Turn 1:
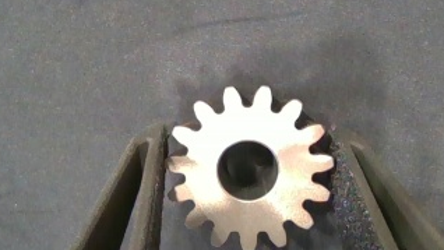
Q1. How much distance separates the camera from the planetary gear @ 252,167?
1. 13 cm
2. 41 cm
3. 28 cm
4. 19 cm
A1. 1. 13 cm

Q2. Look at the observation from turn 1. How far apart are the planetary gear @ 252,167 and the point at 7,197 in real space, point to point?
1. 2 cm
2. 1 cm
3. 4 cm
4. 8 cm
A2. 4. 8 cm

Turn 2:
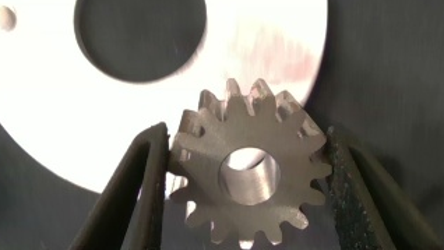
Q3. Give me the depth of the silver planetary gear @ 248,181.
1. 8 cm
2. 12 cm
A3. 2. 12 cm

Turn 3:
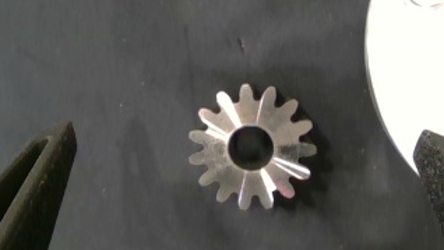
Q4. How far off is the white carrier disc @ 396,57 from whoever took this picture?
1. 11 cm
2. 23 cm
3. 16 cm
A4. 3. 16 cm

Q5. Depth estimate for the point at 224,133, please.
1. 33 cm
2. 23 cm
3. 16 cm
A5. 3. 16 cm

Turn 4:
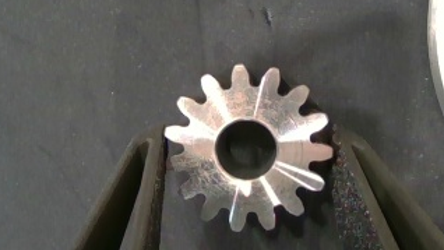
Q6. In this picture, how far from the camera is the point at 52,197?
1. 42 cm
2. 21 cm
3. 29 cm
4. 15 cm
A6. 4. 15 cm

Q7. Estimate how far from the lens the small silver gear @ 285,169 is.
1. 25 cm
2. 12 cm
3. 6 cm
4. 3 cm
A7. 2. 12 cm

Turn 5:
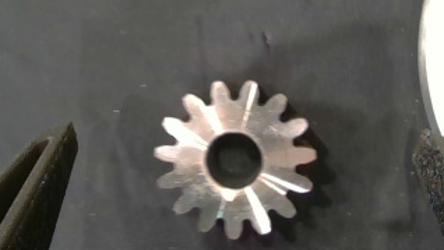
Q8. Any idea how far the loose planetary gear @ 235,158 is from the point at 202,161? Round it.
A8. 1 cm

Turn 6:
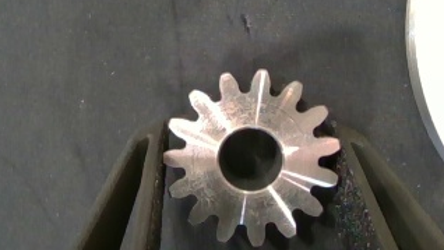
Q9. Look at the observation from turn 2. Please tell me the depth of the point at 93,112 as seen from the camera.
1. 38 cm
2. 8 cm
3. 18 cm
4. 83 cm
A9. 3. 18 cm

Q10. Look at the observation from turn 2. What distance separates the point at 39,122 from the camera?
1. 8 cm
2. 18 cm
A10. 2. 18 cm

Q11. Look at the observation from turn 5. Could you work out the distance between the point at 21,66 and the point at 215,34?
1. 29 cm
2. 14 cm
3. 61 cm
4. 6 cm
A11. 4. 6 cm

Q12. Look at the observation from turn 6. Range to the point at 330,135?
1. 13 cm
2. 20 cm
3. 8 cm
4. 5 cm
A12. 1. 13 cm

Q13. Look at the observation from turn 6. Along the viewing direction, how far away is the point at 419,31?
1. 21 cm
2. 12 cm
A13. 2. 12 cm

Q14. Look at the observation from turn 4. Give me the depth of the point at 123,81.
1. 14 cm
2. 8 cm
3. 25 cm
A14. 1. 14 cm

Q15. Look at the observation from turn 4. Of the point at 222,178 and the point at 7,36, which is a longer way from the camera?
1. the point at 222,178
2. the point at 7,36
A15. 2. the point at 7,36

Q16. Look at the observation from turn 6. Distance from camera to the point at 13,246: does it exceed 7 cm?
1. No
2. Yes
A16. 2. Yes

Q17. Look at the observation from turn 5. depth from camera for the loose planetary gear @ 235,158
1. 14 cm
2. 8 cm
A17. 1. 14 cm

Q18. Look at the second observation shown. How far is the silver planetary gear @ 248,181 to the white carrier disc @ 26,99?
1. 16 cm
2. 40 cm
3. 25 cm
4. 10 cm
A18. 4. 10 cm

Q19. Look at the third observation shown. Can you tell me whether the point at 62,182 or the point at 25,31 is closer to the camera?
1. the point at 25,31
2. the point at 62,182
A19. 2. the point at 62,182

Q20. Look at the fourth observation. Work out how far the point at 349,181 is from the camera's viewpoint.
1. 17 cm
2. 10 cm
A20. 2. 10 cm

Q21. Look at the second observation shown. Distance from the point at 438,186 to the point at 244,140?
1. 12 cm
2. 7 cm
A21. 1. 12 cm

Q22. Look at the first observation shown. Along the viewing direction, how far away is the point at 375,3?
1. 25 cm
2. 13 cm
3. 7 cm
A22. 2. 13 cm

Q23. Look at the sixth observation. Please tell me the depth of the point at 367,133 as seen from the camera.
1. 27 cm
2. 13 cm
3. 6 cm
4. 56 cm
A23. 2. 13 cm

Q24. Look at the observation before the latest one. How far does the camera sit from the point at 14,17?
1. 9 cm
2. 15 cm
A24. 2. 15 cm

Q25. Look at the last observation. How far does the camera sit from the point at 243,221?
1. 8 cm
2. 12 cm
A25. 2. 12 cm

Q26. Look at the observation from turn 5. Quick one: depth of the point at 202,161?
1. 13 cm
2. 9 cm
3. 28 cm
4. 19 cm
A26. 1. 13 cm

